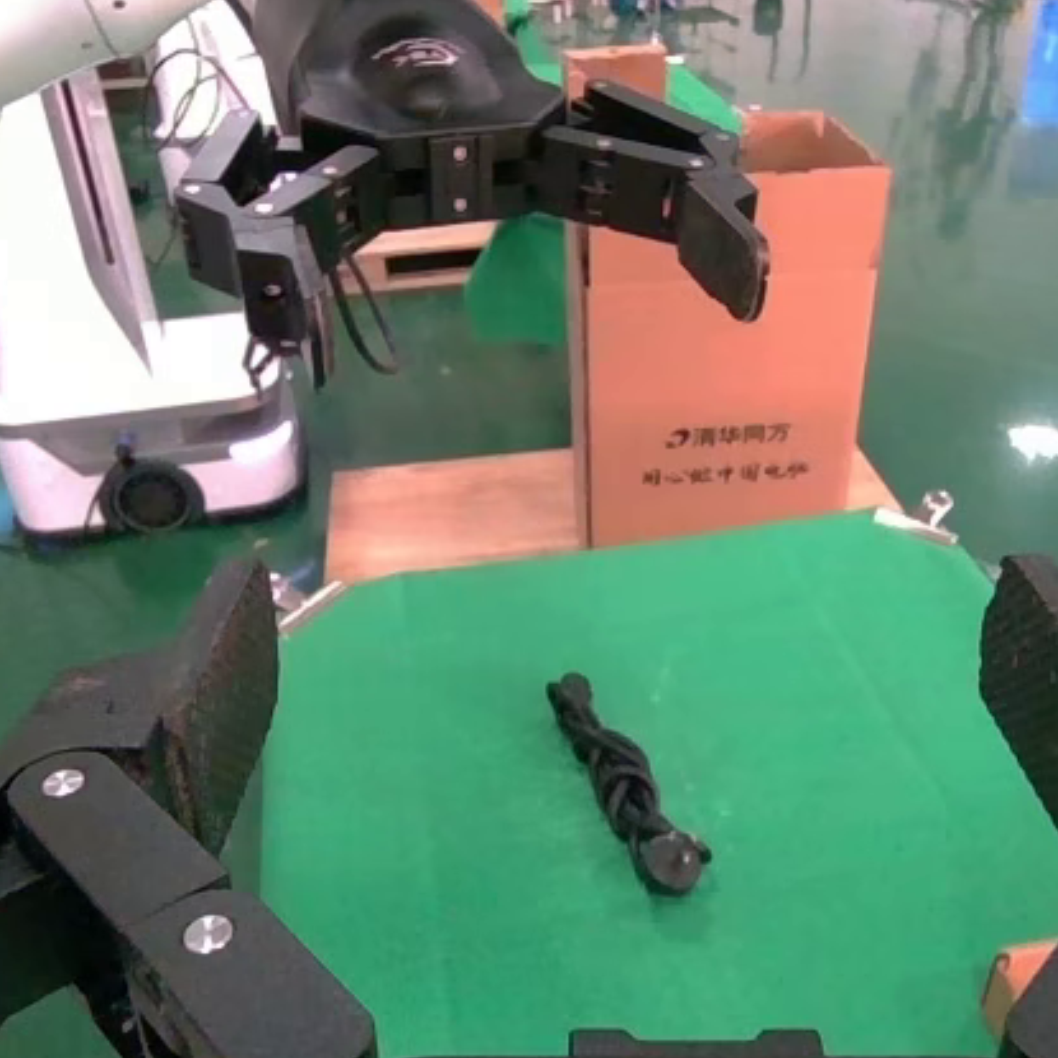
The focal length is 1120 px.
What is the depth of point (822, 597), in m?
0.879
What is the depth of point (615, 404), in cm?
157.0
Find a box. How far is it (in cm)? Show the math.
Pixel: (712, 396)
Endpoints: (572, 333), (870, 321)
Apparent span = sqrt((870 - 572)^2 + (333 - 321)^2) = 298 px
Real span ≈ 41.1 cm
Depth = focal length * real span / apparent span = 1120 * 41.1 / 298 = 154.5 cm
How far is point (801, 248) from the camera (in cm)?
145.4
